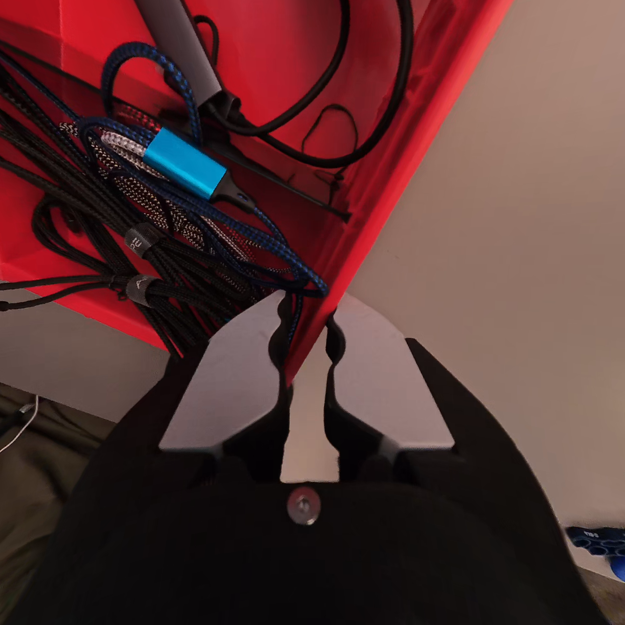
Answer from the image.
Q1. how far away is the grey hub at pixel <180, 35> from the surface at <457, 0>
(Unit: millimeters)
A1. 109mm

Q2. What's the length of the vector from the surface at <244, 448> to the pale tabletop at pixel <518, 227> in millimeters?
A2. 200mm

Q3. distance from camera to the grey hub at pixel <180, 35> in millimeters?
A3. 118mm

